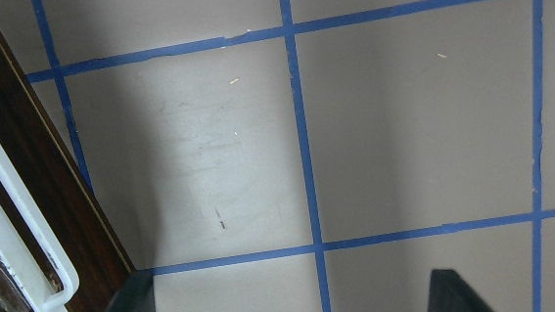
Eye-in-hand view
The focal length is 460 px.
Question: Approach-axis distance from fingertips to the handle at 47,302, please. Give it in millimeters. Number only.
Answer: 166

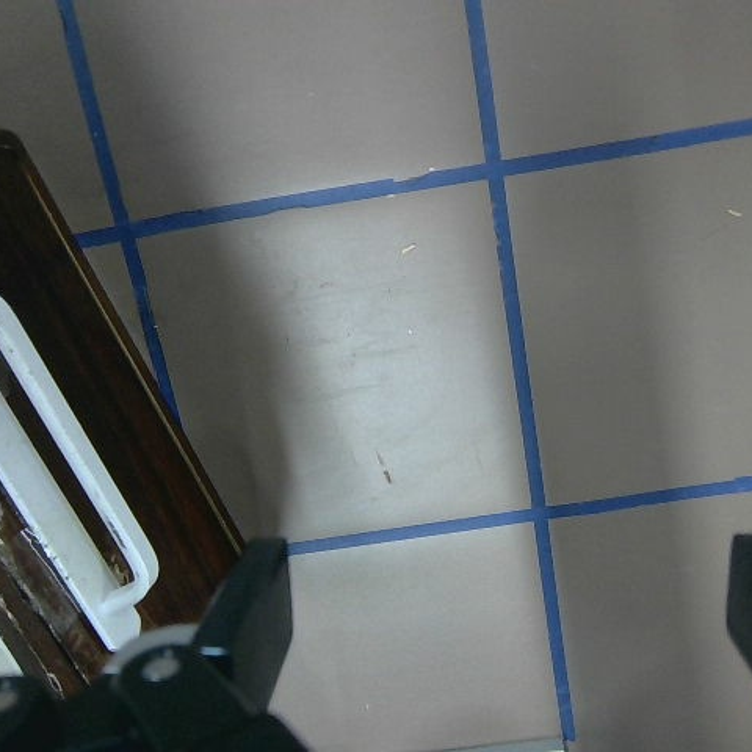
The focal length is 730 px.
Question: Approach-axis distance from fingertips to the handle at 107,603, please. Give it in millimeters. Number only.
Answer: 165

